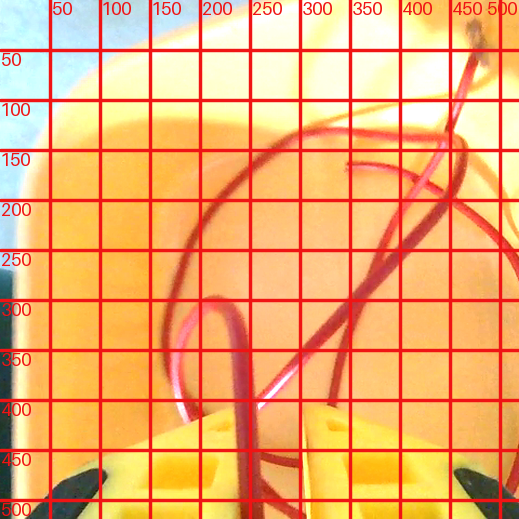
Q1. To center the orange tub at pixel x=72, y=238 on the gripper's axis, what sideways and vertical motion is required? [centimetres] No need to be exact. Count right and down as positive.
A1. (-7, -2)

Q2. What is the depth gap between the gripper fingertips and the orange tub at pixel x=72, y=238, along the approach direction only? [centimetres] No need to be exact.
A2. 7

